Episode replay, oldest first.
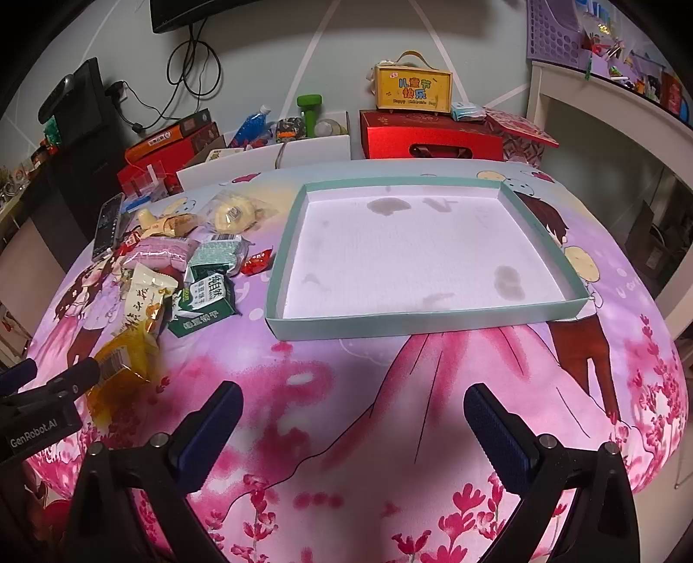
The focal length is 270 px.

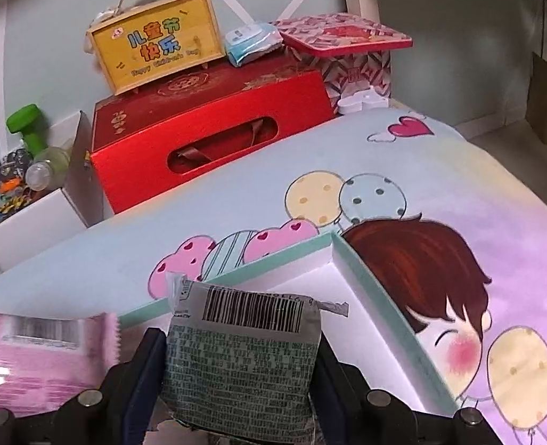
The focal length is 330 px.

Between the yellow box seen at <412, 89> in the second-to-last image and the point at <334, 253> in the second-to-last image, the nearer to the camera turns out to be the point at <334, 253> in the second-to-last image.
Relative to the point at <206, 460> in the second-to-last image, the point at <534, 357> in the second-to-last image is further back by 11 centimetres.
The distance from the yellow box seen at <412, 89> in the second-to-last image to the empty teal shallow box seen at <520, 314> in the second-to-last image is 66 centimetres.
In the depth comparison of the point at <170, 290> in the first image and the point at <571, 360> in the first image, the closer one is the point at <571, 360> in the first image.
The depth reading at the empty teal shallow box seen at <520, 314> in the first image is 19 centimetres.
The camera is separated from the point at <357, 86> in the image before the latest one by 58 centimetres.
